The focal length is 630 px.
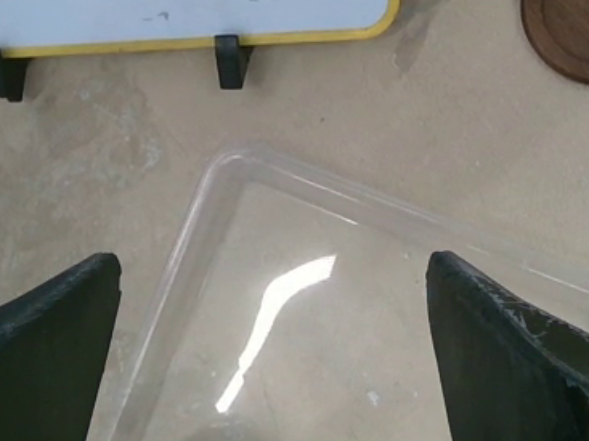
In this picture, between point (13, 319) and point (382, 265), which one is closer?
point (13, 319)

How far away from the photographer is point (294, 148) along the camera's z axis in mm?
362

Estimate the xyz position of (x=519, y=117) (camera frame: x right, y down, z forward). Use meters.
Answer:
(0.123, -0.056, 0.336)

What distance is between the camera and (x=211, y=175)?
36.7 cm

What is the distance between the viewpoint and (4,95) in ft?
1.220

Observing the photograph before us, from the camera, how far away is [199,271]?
1.213ft

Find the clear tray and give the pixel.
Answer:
[427,233]

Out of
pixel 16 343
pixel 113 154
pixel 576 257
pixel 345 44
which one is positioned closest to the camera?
pixel 16 343

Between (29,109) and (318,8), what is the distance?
201 millimetres

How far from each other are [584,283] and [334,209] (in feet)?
0.452

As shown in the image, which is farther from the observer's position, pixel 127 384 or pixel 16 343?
pixel 127 384

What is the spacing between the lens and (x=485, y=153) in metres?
0.340

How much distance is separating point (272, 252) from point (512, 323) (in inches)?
10.53

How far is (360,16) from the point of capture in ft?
1.069

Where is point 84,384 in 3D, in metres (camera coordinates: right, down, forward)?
(-0.041, 0.032, 0.127)

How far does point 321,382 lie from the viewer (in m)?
0.354

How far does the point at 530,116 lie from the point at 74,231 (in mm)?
277

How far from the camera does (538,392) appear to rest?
0.270 ft
